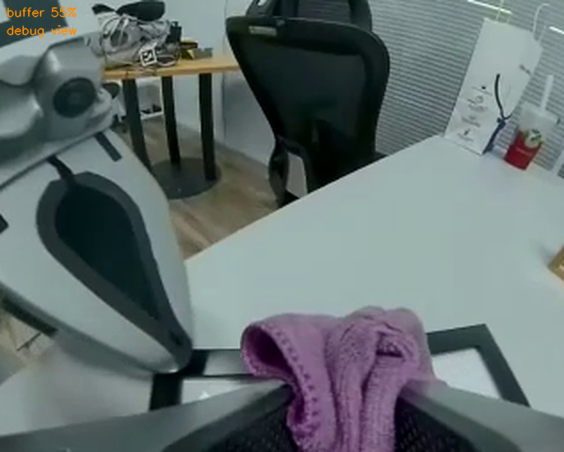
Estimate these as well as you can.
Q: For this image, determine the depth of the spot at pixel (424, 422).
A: about 55 millimeters
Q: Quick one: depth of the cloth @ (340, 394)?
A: about 71 millimeters
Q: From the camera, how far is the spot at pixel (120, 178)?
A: about 125 millimeters
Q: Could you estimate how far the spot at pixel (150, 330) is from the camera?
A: about 107 millimeters
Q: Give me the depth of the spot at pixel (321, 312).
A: about 170 millimeters
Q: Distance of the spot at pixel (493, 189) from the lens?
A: about 353 millimeters
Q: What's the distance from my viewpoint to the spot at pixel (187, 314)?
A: about 125 millimeters
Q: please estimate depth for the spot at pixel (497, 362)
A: about 122 millimeters
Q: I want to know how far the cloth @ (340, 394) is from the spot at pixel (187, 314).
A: about 83 millimeters
